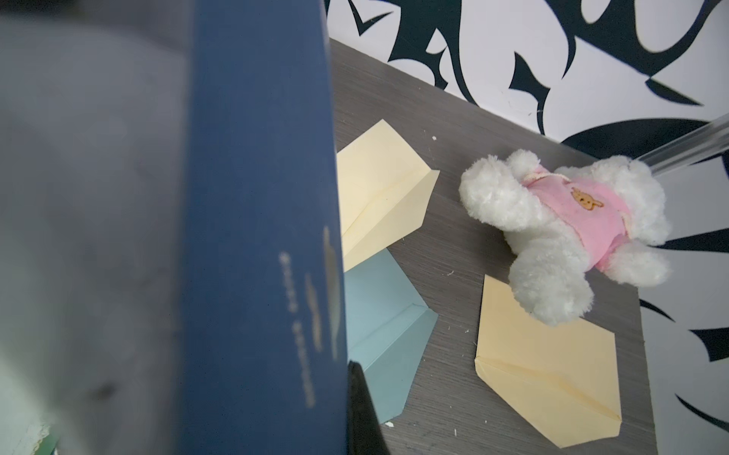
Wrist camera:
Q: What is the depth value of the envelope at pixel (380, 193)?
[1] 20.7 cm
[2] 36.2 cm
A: [2] 36.2 cm
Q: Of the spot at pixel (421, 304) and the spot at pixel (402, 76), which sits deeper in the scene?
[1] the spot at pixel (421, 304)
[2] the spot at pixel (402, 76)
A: [2] the spot at pixel (402, 76)
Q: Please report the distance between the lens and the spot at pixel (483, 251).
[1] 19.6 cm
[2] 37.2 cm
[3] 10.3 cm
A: [2] 37.2 cm
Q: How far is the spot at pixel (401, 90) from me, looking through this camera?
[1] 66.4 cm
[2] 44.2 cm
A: [2] 44.2 cm
